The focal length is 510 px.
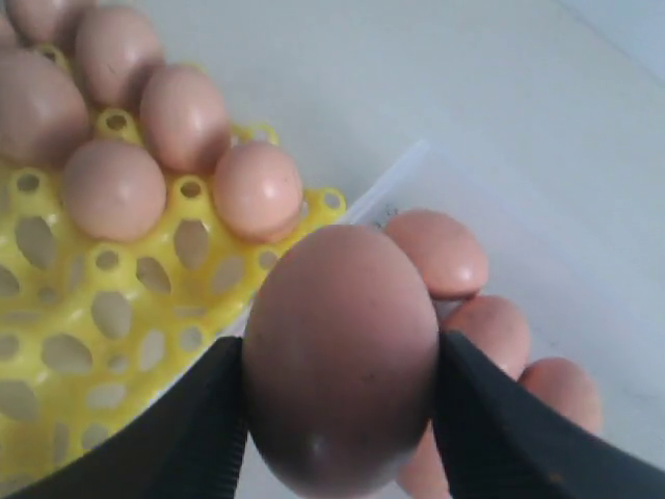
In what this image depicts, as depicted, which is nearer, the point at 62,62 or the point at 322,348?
the point at 322,348

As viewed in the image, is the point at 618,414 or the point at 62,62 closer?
the point at 62,62

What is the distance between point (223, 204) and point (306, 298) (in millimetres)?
146

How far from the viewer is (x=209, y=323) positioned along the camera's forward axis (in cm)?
22.4

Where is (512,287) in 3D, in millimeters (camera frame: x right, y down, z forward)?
(109, 35, 308)

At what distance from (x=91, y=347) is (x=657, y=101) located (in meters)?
0.43

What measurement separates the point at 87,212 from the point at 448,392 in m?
0.17

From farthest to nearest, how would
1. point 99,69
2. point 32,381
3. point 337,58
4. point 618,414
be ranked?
point 337,58 → point 618,414 → point 99,69 → point 32,381

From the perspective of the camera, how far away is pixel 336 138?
32.5cm

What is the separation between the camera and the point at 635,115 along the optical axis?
1.279 feet

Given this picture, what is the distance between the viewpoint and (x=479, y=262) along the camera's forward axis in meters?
0.26

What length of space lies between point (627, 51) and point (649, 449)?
294mm

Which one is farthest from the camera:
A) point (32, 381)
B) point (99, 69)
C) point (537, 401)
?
point (99, 69)

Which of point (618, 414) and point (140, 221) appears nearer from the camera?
point (140, 221)

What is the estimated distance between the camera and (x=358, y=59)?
13.94 inches

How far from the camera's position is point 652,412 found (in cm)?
29.4

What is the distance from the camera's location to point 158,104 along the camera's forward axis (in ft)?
0.78

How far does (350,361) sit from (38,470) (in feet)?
0.59

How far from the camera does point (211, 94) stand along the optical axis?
0.810ft

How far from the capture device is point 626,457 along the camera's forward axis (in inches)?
2.69

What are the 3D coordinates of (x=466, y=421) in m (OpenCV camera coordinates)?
(0.024, 0.035, 0.093)

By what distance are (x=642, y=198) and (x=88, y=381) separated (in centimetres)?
36.0

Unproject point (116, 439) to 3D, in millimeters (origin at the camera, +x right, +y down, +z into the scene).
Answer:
(-32, 31, 77)
